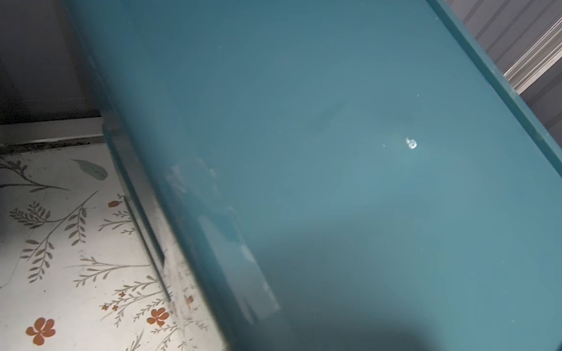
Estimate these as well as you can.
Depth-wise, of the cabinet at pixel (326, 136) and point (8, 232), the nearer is the cabinet at pixel (326, 136).
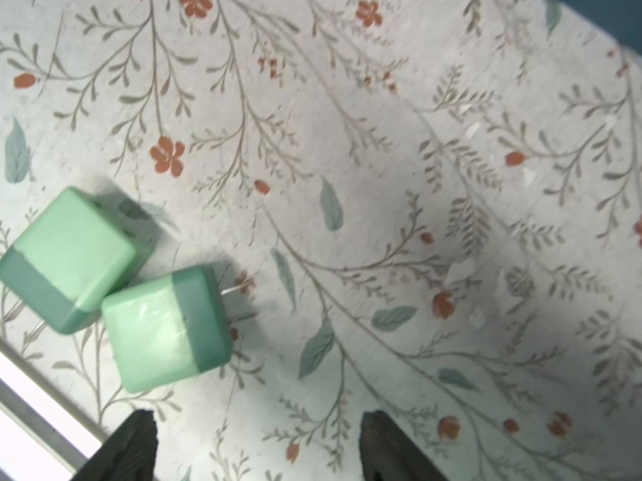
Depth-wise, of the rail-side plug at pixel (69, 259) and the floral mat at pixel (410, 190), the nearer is the rail-side plug.
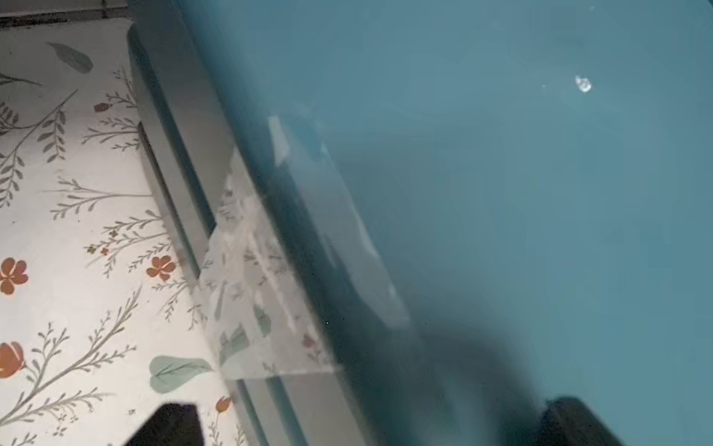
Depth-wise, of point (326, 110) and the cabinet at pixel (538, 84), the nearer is point (326, 110).
